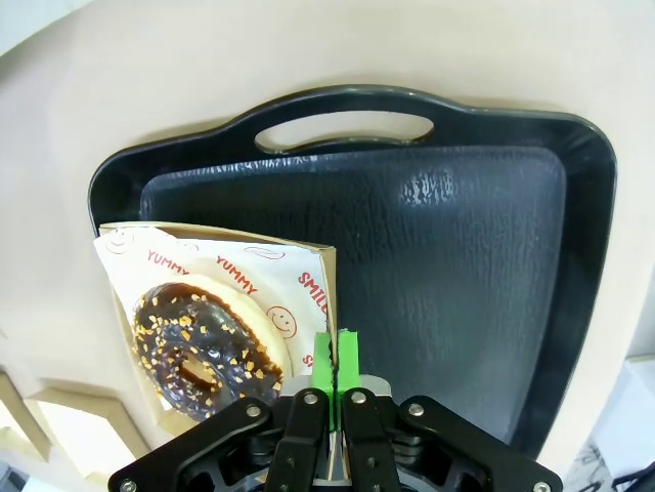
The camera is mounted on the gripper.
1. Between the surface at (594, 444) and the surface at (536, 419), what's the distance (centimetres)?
205.8 centimetres.
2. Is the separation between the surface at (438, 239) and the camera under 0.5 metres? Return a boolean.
True
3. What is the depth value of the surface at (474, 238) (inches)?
7.7 inches.
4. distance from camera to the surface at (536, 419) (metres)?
0.237 metres.
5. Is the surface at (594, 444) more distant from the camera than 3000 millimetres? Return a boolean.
False
